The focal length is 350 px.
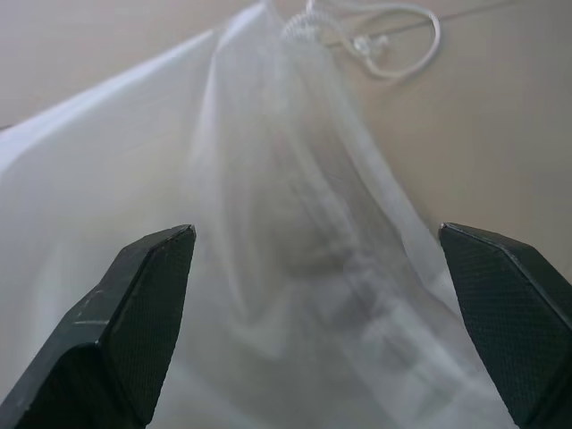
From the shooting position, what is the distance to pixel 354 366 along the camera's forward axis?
0.131 metres

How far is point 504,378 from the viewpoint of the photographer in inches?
2.80

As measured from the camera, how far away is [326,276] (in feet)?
0.468

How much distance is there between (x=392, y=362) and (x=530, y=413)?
6.7cm

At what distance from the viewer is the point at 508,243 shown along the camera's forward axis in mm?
75

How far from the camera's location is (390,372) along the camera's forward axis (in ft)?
0.420

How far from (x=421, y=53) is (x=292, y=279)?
0.436 ft

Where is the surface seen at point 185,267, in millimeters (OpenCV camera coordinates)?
(-27, 14, 95)

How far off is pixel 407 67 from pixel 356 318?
0.126 metres

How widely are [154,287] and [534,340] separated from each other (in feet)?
0.236

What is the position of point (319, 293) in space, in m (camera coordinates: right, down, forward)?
(0.013, 0.031, 0.140)

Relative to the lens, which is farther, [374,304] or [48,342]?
[374,304]

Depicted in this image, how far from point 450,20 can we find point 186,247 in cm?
18.3

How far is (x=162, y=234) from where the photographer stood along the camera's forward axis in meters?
0.091

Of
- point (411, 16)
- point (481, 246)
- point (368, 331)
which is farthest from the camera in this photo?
point (411, 16)

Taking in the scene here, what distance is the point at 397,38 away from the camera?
0.183 meters

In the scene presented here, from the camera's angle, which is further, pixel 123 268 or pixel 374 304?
pixel 374 304

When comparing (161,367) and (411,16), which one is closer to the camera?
(161,367)

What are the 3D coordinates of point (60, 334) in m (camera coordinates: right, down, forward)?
(-0.037, 0.019, 0.057)

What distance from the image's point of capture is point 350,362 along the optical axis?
131 millimetres

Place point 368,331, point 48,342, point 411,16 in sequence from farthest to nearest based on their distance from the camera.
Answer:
1. point 411,16
2. point 368,331
3. point 48,342

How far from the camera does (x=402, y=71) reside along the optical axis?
176 millimetres
